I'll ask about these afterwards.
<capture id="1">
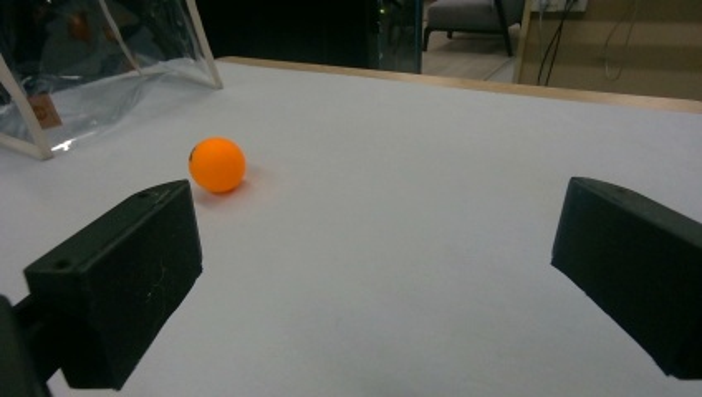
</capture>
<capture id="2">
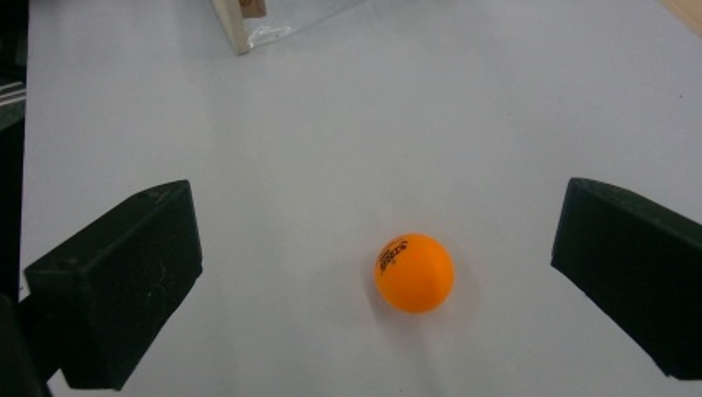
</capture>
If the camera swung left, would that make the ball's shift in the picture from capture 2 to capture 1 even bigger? no
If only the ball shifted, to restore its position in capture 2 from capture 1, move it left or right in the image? right
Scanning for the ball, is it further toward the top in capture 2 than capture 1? no
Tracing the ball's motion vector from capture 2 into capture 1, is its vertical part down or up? up
